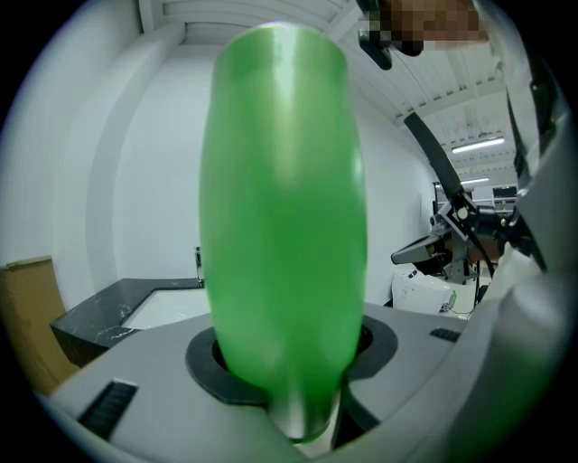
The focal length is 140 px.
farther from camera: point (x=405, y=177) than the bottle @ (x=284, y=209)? yes
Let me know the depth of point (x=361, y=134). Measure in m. It's 1.117 m away.
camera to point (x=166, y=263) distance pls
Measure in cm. The camera is 53.3 cm from point (x=166, y=263).
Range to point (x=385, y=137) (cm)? 134.5 cm.
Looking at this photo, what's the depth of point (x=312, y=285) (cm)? Around 5.0 cm.
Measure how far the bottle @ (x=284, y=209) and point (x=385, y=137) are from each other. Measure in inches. Roughly 84.5 in in a straight line.
